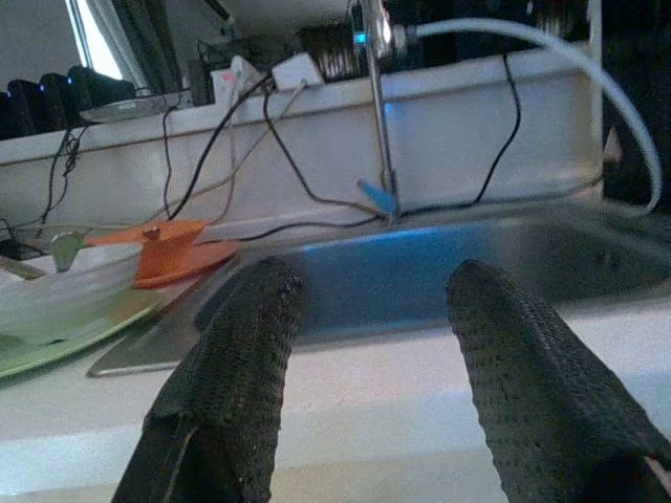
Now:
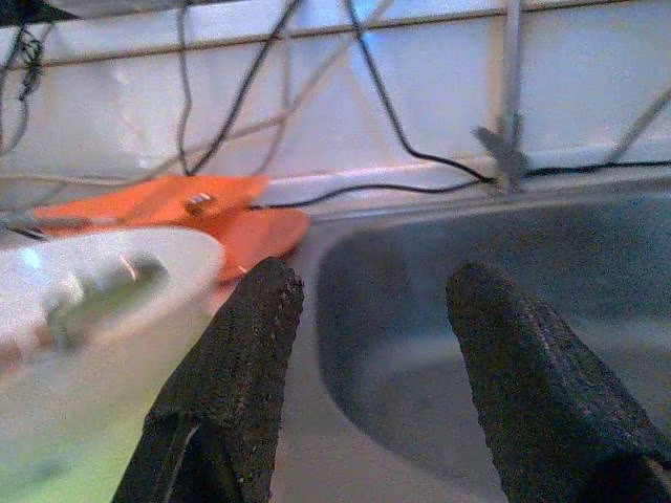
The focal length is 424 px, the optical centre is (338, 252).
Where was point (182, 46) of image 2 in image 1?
[165, 137]
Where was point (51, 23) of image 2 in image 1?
[86, 127]
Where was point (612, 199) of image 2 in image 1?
[454, 226]
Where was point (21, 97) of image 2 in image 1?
[63, 174]
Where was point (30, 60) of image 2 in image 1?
[71, 150]
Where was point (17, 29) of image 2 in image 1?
[65, 132]
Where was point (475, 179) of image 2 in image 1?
[371, 217]
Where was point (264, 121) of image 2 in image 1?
[220, 181]
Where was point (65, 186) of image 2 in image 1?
[90, 229]
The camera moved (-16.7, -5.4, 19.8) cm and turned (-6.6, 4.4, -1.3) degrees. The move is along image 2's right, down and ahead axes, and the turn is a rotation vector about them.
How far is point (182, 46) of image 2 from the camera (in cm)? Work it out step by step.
Same point in image 1: (165, 137)
Lens distortion: small
Corrected for the turn = (165, 137) rotated by (6.6, -4.4, 1.3) degrees = (121, 73)
Parallax in x = 121 - 182 = -61 px
Pixels from centre = 121 - 338 = -217 px
Depth = (focal length * move right - pixels from centre * move ahead) / parallax = (424 * (-16.7) - (-217) * 19.8) / (-61) = (-7080.8 - (-4296.6)) / (-61) = -2784.2 / (-61) = 45.6 cm
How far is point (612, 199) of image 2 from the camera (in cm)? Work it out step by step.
Same point in image 1: (454, 226)
Lens distortion: small
Corrected for the turn = (454, 226) rotated by (6.6, -4.4, 1.3) degrees = (422, 180)
Parallax in x = 422 - 612 = -190 px
Pixels from centre = 422 - 338 = 84 px
Depth = (focal length * move right - pixels from centre * move ahead) / parallax = (424 * (-16.7) - 84 * 19.8) / (-190) = (-7080.8 - 1663.2) / (-190) = -8744 / (-190) = 46.0 cm
